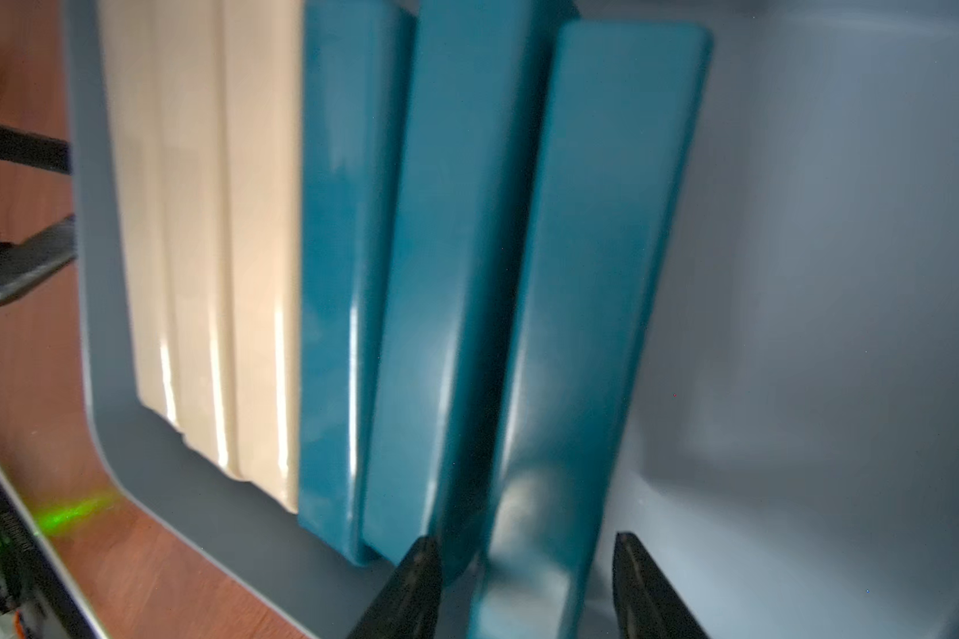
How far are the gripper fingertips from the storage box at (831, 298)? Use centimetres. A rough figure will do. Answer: 9 centimetres
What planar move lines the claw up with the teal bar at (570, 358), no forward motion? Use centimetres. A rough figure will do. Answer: 1 centimetre right, 5 centimetres up
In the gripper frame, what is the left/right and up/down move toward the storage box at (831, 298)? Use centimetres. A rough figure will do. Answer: 7 centimetres right, 6 centimetres up
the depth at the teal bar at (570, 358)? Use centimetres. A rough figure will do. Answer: 8 centimetres
